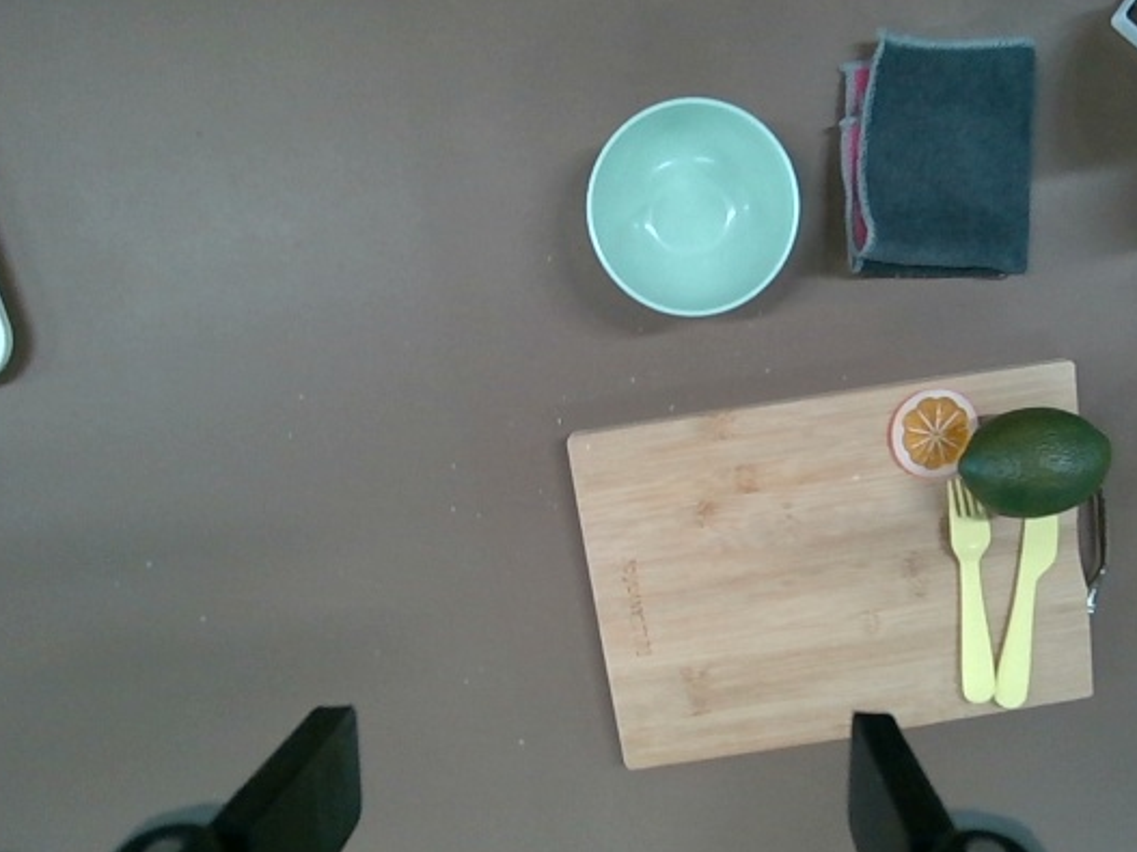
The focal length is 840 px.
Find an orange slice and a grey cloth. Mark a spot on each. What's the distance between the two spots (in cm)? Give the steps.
Orange slice: at (933, 426), depth ~ 53.2 cm
Grey cloth: at (943, 160), depth ~ 50.1 cm
Difference across the image ~ 16.0 cm
Depth difference = 53.2 - 50.1 = 3.1 cm
Distance = sqrt(difference across the image**2 + depth difference**2) = sqrt(16.0**2 + 3.1**2) = 16.3 cm
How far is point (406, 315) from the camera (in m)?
0.53
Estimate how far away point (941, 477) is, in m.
0.54
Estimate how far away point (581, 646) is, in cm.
57.2
